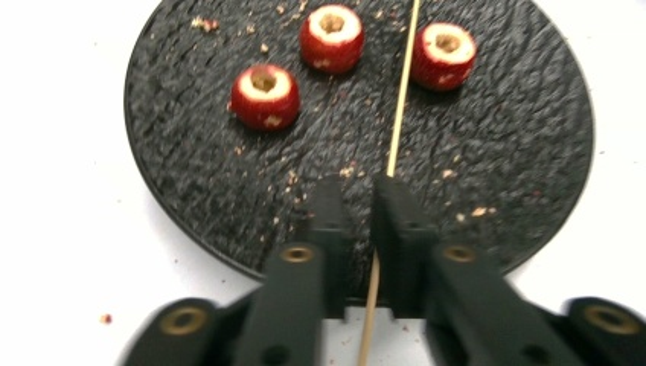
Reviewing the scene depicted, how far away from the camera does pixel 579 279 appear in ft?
0.453

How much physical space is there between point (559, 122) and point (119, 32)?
22.9 cm

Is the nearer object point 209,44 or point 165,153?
point 165,153

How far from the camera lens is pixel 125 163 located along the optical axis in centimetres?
15.0

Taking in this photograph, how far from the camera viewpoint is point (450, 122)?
157 millimetres

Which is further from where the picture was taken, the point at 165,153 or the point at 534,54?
the point at 534,54

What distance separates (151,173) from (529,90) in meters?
0.172

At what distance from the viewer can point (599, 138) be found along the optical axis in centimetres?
16.9

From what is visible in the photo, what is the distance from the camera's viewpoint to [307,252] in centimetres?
7.2

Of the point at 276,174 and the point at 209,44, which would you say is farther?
the point at 209,44

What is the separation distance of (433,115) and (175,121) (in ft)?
0.382

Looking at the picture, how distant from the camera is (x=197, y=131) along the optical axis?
140mm

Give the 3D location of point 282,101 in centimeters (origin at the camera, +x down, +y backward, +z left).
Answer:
(-3.3, -13.5, 1.7)

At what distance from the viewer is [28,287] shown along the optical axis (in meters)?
0.127

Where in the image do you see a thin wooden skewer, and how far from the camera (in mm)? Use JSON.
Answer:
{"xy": [399, 99], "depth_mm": 156}

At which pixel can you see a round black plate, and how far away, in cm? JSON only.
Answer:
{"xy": [189, 170], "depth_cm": 12.9}

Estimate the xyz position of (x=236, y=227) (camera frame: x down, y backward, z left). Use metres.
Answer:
(0.016, -0.120, 0.031)

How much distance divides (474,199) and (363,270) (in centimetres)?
6.2

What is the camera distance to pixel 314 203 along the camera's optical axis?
0.091m
